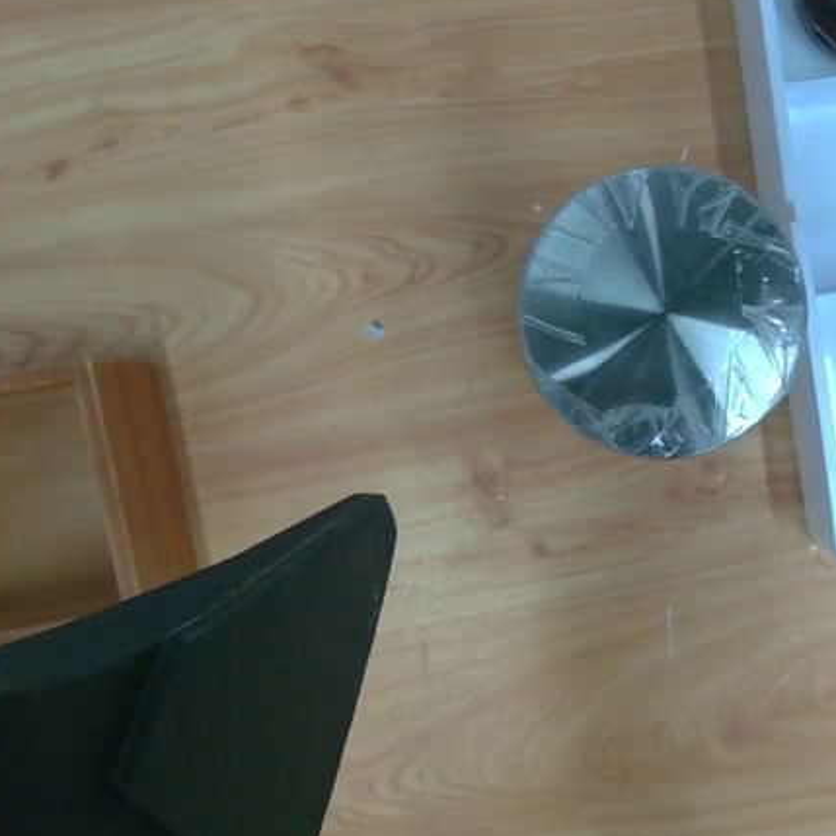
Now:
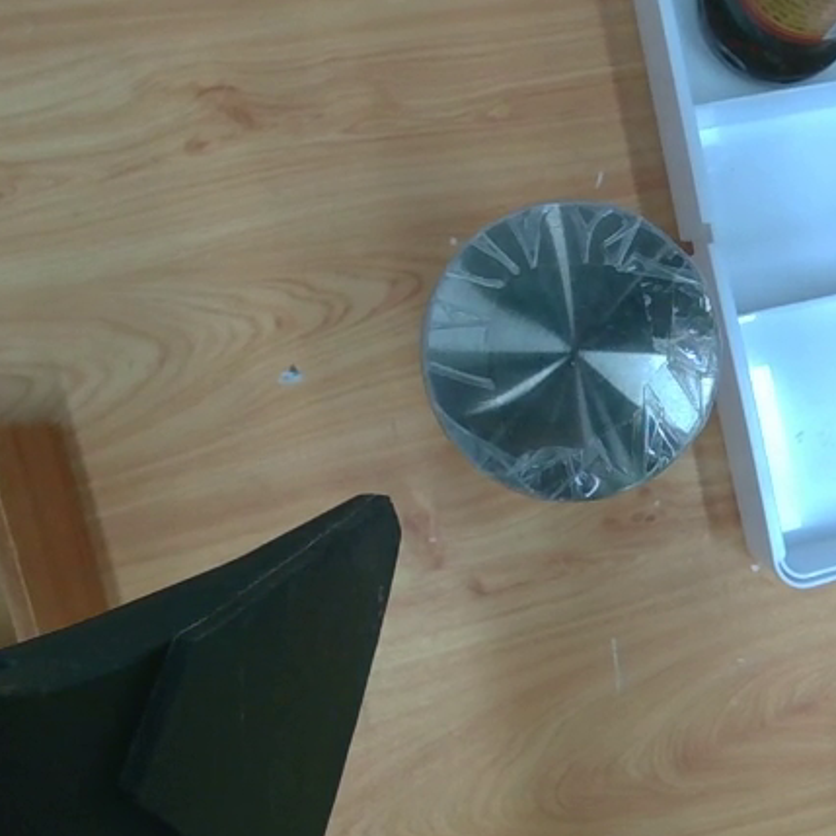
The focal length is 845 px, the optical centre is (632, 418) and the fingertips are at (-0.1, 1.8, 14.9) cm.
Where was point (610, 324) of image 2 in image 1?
[701, 288]
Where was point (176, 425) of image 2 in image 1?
[263, 371]
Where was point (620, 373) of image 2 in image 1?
[707, 338]
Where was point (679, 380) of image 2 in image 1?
[765, 348]
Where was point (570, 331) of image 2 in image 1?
[660, 293]
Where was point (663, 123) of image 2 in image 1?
[752, 100]
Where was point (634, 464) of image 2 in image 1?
[714, 428]
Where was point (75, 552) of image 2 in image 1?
[164, 485]
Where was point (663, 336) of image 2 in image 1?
[752, 303]
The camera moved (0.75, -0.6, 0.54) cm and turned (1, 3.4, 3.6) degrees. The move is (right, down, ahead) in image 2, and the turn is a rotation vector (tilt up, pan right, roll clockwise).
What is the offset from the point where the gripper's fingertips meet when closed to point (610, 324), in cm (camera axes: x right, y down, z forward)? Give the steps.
Match in image 1: (701, 288)
Lens distortion: small
Corrected for the turn = (701, 288) rotated by (-1, -3.4, -3.6) degrees = (643, 301)
Disparity in x = 643 - 610 = 33 px
Pixels from centre = 643 - 632 = 11 px
Depth = (focal length × move right - pixels from centre × move ahead) / disparity = (845 × 0.75 - 11 × 0.54) / 33 = (633.75 - 5.94) / 33 = 627.81 / 33 = 19.0 cm
Right of the camera = (x - centre x) × depth / focal length = (610 - 632) × 19.0 / 845 = -0.5 cm
Down from the camera = (y - centre y) × depth / focal length = (324 - 418) × 19.0 / 845 = -2.1 cm
Offset = (right, down, depth) - fingertips = (-0.5, -2.1, 19.0) - (-0.1, 1.8, 14.9) = (-0.4, -3.9, 4.1) cm
Between the fingers? no
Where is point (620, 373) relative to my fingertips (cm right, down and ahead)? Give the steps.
Match in image 1: (707, 338)
Lens distortion: small
Corrected for the turn = (707, 338) rotated by (-1, -3.4, -3.6) degrees = (652, 350)
Disparity in x = 652 - 620 = 32 px
Pixels from centre = 652 - 632 = 20 px
Depth = (focal length × move right - pixels from centre × move ahead) / disparity = (845 × 0.75 - 20 × 0.54) / 32 = (633.75 - 10.8) / 32 = 622.95 / 32 = 19.5 cm
Right of the camera = (x - centre x) × depth / focal length = (620 - 632) × 19.5 / 845 = -0.3 cm
Down from the camera = (y - centre y) × depth / focal length = (373 - 418) × 19.5 / 845 = -1.0 cm
Offset = (right, down, depth) - fingertips = (-0.3, -1.0, 19.5) - (-0.1, 1.8, 14.9) = (-0.2, -2.8, 4.6) cm
Between the fingers? no
